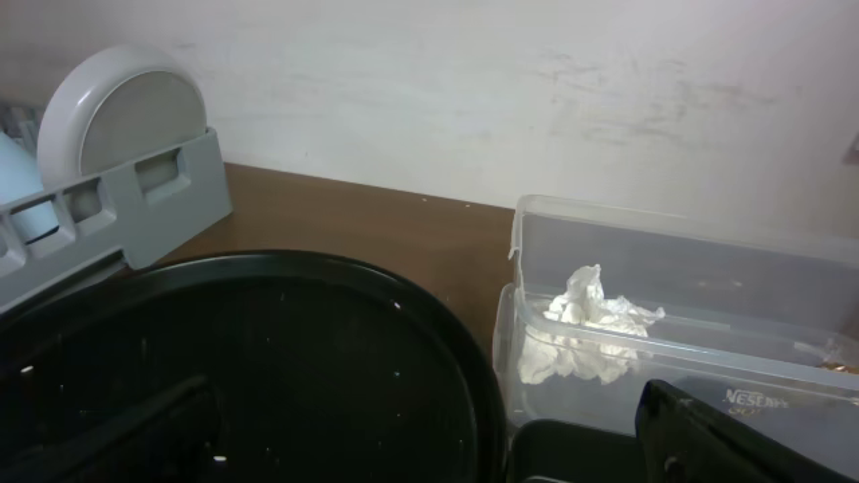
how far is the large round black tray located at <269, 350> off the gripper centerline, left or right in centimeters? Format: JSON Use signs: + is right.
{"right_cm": -12.3}
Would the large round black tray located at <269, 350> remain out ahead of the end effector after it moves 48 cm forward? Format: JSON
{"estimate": false}
